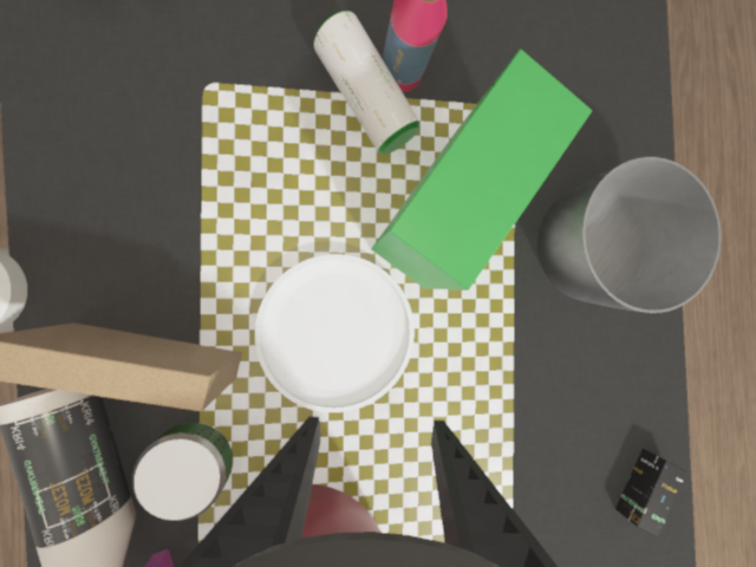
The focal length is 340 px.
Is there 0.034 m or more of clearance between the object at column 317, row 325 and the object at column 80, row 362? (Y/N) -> N
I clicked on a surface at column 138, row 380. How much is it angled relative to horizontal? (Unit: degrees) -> 0
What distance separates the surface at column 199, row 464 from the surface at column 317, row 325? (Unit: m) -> 0.174
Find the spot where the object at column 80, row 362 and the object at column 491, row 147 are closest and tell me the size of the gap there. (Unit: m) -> 0.180
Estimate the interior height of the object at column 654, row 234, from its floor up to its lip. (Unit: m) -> 0.078
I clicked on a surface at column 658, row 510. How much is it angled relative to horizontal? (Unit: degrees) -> 0
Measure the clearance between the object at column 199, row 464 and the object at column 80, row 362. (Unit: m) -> 0.051
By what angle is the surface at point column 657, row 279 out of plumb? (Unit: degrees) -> 6
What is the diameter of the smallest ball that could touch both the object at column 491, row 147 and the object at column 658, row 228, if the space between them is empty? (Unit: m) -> 0.064
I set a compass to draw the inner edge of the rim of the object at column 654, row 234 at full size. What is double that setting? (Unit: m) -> 0.151
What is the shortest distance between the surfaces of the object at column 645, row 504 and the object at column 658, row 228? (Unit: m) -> 0.192
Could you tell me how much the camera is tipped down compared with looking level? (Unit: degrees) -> 83
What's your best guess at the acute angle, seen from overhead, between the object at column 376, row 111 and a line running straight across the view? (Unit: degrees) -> 57
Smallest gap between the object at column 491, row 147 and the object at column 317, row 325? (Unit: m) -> 0.012
